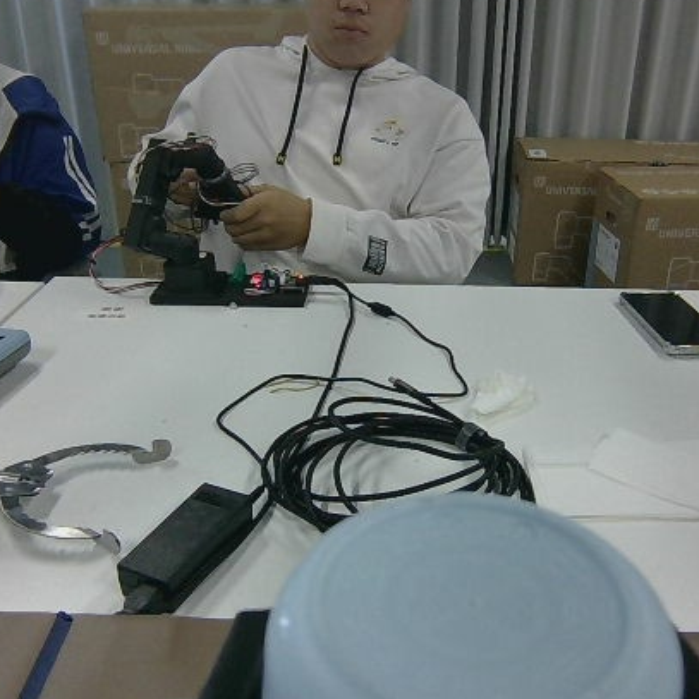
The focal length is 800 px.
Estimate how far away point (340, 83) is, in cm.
131.1
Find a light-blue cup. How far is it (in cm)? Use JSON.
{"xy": [455, 632], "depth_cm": 11.1}
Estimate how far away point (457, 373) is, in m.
0.86
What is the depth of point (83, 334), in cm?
94.5
